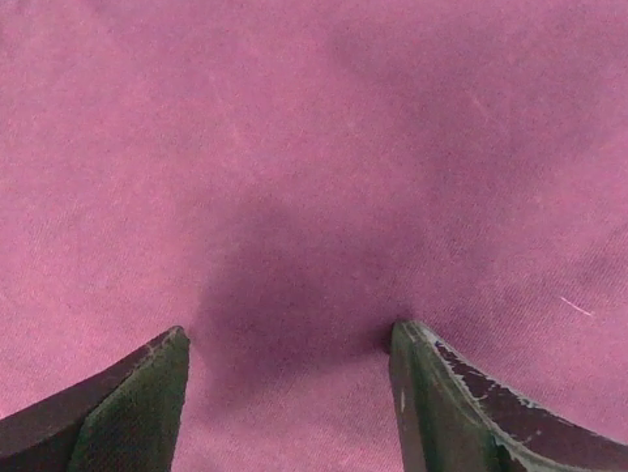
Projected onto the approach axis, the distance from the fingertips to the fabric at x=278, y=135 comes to 1.5 inches.
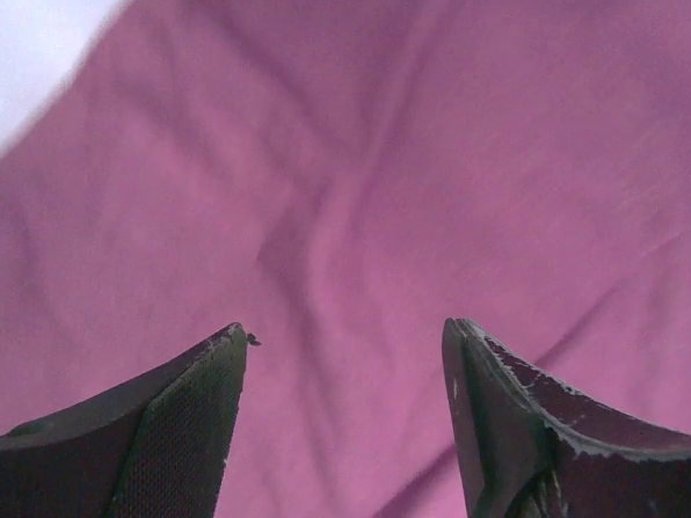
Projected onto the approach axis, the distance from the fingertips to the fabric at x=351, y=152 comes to 5.4 inches.
